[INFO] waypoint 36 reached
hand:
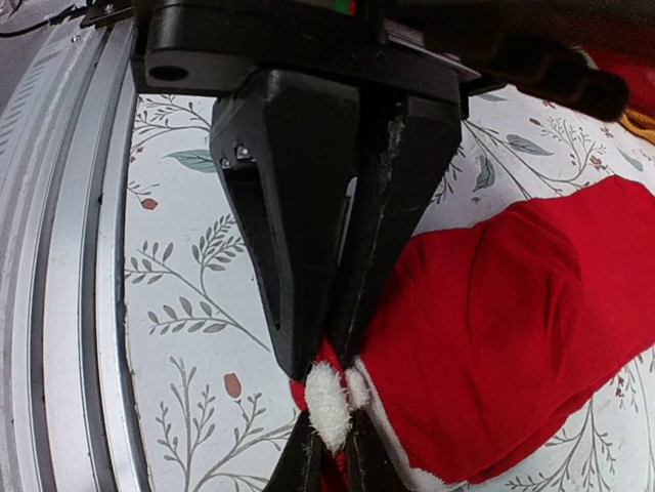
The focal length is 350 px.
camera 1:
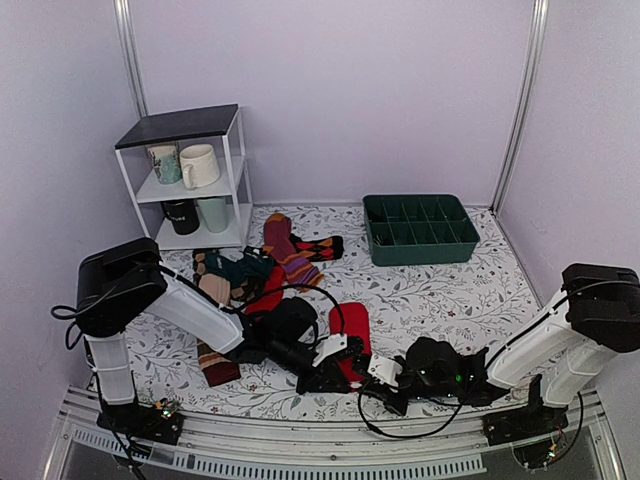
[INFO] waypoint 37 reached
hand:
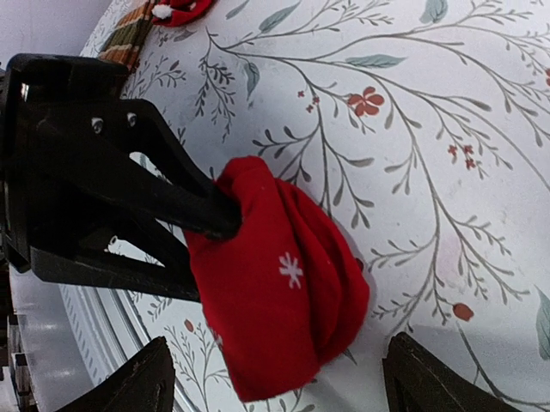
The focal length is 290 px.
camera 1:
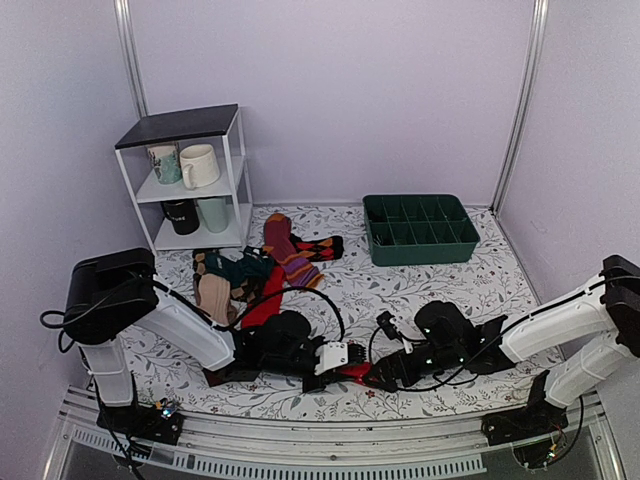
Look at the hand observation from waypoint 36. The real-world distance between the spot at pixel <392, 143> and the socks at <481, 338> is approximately 7.1 cm.
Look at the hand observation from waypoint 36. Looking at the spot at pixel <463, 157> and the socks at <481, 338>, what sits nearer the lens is the socks at <481, 338>.
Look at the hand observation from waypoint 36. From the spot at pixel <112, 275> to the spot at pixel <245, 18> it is 11.6 cm.
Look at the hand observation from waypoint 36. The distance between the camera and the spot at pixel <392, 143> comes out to 7.3 cm.
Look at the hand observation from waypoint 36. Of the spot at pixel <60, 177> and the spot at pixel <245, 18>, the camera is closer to the spot at pixel <245, 18>.
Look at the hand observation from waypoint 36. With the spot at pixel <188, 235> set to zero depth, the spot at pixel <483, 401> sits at -4.1 cm.
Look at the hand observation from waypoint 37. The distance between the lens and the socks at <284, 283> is 8.9 cm.
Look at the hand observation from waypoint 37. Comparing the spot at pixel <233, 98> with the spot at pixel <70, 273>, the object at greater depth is the spot at pixel <233, 98>.
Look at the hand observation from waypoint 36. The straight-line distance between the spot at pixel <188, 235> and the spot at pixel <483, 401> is 12.4 cm.
